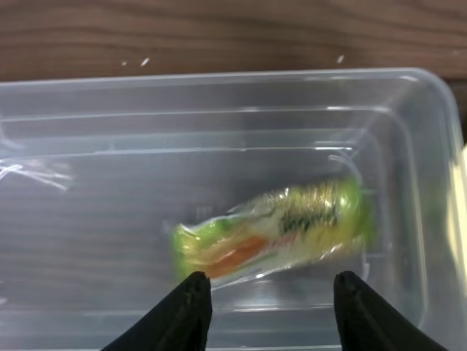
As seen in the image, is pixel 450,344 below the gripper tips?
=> Yes.
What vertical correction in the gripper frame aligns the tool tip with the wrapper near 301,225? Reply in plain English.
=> You'd move 54 mm down.
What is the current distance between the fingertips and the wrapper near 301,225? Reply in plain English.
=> Distance is 124 mm.
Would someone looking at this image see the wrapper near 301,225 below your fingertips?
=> No.
